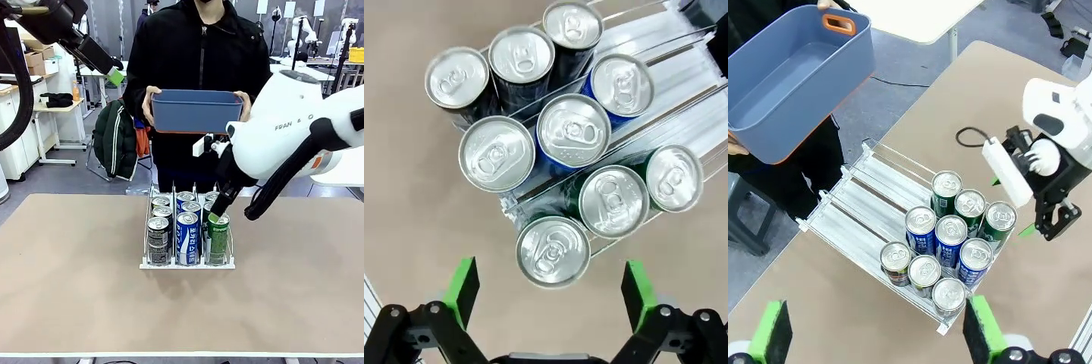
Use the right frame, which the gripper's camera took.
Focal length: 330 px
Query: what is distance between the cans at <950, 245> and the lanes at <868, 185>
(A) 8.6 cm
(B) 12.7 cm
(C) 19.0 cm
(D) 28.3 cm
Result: D
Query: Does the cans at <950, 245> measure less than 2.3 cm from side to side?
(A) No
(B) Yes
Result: A
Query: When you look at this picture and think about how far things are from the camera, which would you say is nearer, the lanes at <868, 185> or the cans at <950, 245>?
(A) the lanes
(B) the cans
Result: B
